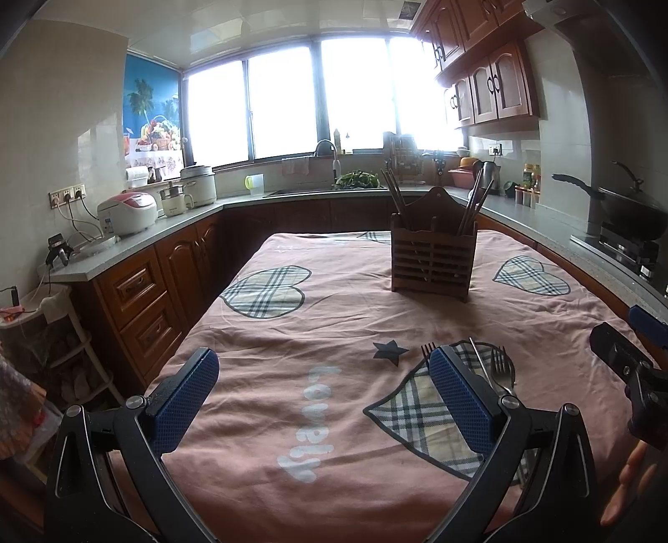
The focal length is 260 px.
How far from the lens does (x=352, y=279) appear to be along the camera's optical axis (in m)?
0.51

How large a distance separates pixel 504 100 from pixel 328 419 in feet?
5.12

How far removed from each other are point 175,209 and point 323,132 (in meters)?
1.40

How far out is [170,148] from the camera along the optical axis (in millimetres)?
1870

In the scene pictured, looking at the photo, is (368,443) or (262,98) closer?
(368,443)

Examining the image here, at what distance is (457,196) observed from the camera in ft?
4.09

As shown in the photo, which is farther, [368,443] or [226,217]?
[226,217]

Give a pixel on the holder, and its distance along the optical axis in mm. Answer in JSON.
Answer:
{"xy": [432, 260], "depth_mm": 403}

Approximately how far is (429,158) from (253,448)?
2.05 m

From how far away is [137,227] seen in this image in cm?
103.9

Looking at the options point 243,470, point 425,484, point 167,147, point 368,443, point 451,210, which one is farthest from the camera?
point 167,147

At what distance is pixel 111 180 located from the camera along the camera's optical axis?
112.9cm

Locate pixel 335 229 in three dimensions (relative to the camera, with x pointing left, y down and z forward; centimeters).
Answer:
(-9.1, -28.3, 160.8)

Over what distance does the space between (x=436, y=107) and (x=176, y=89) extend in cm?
246.3

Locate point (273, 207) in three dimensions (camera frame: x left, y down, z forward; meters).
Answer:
(0.305, -0.422, 1.581)

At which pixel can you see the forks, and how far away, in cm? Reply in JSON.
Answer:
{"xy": [501, 368], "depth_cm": 24.6}

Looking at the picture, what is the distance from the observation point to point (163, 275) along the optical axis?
3.417ft

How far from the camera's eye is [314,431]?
21.2 centimetres

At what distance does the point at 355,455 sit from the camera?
181 mm
